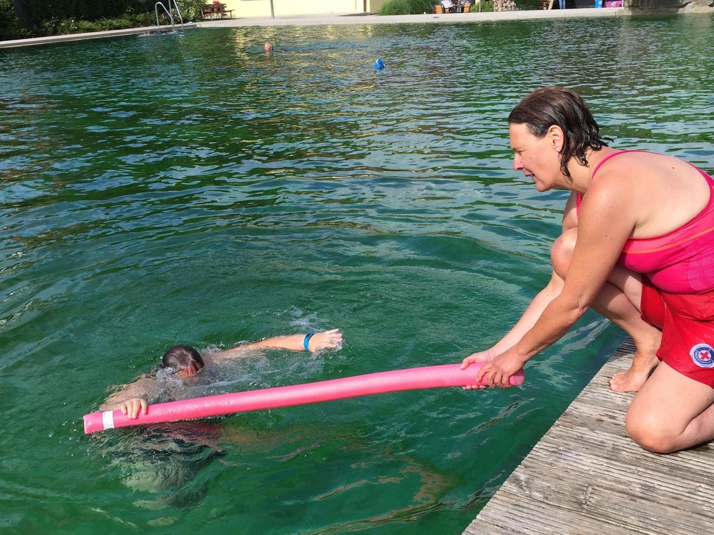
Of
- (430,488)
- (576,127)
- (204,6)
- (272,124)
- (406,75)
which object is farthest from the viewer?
(204,6)

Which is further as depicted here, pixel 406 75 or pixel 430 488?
pixel 406 75

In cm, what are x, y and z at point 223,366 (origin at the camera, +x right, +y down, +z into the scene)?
(-103, 76, 550)

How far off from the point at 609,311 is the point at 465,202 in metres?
5.16

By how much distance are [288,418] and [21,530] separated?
5.54 ft

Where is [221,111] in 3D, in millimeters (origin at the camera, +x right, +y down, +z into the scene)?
(-3008, -3475, 15917)

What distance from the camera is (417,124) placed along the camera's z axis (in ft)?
43.2

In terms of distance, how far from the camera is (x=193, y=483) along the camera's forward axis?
4.23 metres

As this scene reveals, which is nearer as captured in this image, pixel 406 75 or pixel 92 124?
pixel 92 124

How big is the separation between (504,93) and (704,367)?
44.8ft

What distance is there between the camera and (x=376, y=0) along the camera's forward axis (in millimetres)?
45593

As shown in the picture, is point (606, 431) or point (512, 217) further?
point (512, 217)

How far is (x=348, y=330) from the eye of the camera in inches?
232

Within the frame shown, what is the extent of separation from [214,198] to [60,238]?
2.06 meters

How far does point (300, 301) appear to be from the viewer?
6.42m

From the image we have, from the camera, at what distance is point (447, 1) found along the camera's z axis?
42370 millimetres

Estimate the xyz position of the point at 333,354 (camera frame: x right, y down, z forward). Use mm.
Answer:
(-184, 670, 5524)

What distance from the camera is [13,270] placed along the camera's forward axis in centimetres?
725

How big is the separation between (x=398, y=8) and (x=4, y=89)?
88.1 ft

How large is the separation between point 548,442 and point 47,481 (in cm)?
297

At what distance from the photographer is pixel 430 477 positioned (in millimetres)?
4101

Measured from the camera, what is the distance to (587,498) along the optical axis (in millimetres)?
2900

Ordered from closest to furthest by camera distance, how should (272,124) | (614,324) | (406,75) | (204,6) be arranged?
(614,324), (272,124), (406,75), (204,6)
